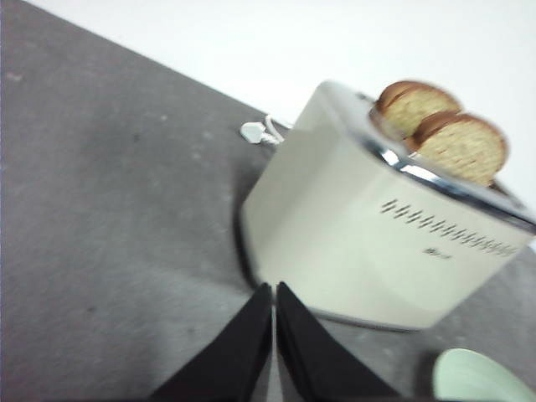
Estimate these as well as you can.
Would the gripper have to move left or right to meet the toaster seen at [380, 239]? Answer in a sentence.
Measured against the claw, the toaster seen at [380, 239] lies right.

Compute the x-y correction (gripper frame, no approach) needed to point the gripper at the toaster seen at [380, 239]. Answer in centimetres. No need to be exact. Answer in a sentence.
The in-plane displacement from the gripper axis to the toaster seen at [380, 239] amounts to 9cm to the right and 7cm down.

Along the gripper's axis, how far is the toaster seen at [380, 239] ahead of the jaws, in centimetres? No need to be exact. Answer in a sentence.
The axial distance from the jaws to the toaster seen at [380, 239] is 17cm.

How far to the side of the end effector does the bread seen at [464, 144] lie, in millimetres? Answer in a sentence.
I need to move sideways to line up with the bread seen at [464, 144], and the move is 164mm to the right.

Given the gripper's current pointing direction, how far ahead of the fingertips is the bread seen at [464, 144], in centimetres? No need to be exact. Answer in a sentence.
Ignoring sideways offset, the bread seen at [464, 144] is ahead of the fingertips along the approach axis by 22cm.

